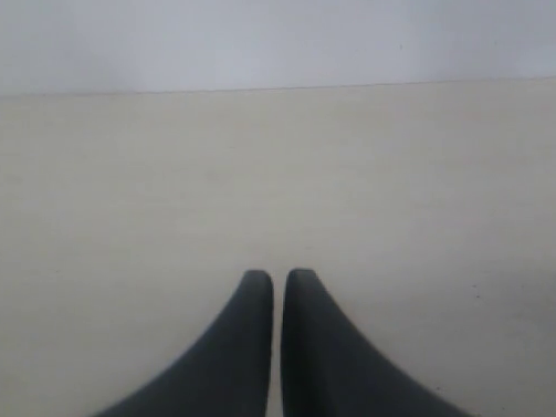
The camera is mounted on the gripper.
I'd like the distance from the camera to the spot at pixel column 364, row 181. (Unit: mm)

473 mm

Which is the more distant of the pale table @ column 98, row 186 and the spot at pixel column 344, row 97?

the spot at pixel column 344, row 97

Who is nearer to the camera, the spot at pixel column 450, row 299 or the spot at pixel column 237, row 17?

the spot at pixel column 450, row 299

Estimate the camera's range to the spot at pixel column 328, row 360. (Unit: mm)

79 mm

Give me the depth of the spot at pixel column 59, row 179. (Unit: mm)

515 mm

what is distance between the pale table @ column 98, row 186 and the spot at pixel column 364, row 181
(Unit: mm)

241 mm

